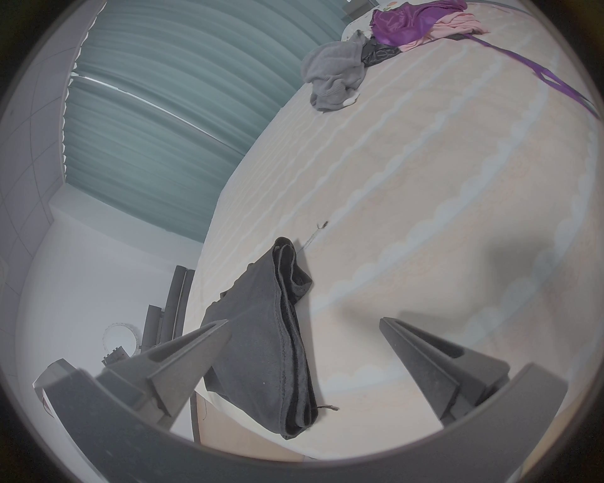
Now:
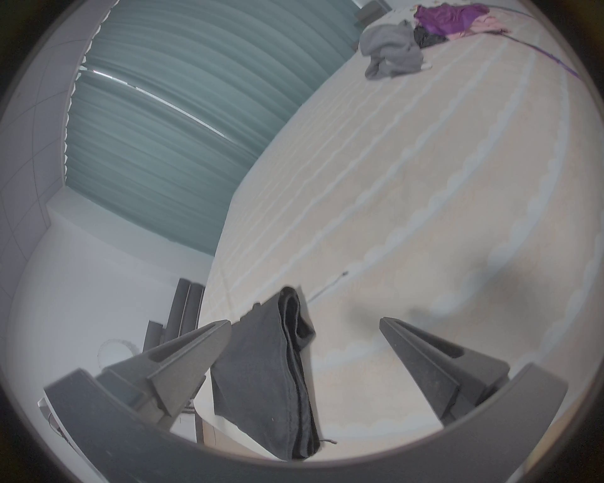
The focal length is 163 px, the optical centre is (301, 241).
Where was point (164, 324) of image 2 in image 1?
[163, 308]
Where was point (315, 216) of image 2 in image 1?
[240, 250]
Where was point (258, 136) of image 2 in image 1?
[244, 135]
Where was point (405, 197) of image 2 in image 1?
hidden
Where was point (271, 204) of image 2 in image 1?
[230, 223]
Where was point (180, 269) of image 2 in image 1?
[176, 257]
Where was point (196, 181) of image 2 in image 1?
[188, 177]
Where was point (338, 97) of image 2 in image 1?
[294, 117]
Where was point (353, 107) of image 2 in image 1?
[290, 142]
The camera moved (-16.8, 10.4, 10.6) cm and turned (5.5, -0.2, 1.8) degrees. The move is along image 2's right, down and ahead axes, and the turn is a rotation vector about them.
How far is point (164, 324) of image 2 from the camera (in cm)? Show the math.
Match in image 1: (163, 308)
Lens distortion: too large to triangulate
Depth ≈ 148.0 cm
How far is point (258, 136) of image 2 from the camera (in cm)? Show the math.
Match in image 1: (244, 135)
Lens distortion: too large to triangulate
Depth ≈ 128.8 cm
